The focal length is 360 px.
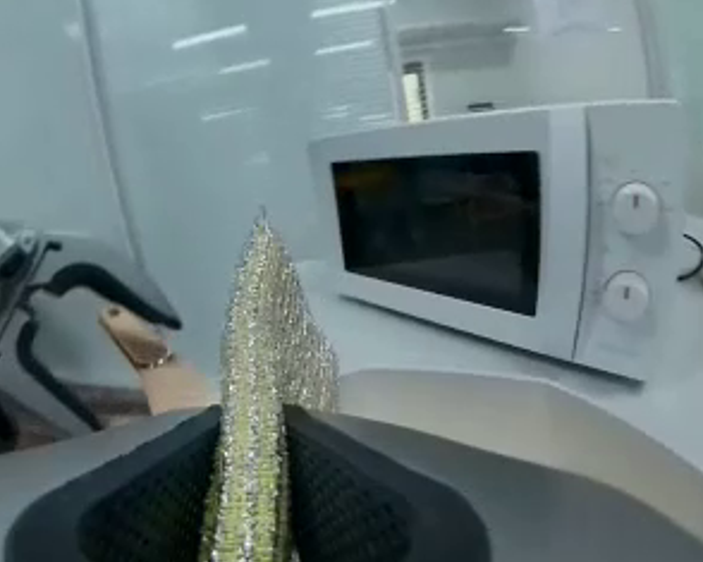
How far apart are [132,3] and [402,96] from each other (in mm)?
1063

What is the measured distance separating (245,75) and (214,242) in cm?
63.1

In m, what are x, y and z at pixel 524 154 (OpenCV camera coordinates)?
(0.165, -0.111, 0.323)

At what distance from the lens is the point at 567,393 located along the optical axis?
241 millimetres

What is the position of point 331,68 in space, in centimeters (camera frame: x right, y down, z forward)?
(-4.1, -71.7, 110.6)

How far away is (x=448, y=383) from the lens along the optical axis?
25.9cm

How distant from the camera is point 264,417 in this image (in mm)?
97

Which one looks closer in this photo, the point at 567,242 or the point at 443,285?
the point at 567,242

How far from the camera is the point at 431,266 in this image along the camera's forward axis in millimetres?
446

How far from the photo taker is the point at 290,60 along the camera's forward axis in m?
1.081

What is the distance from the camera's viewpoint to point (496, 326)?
16.20 inches

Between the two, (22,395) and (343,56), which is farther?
(343,56)

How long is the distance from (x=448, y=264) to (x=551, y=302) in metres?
0.119

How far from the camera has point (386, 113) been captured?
3.887 ft

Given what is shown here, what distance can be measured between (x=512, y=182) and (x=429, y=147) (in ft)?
0.317

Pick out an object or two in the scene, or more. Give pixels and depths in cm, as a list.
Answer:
- scrubber (257, 400): 9.8 cm

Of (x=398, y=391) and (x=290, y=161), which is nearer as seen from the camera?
(x=398, y=391)

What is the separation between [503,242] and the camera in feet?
1.222
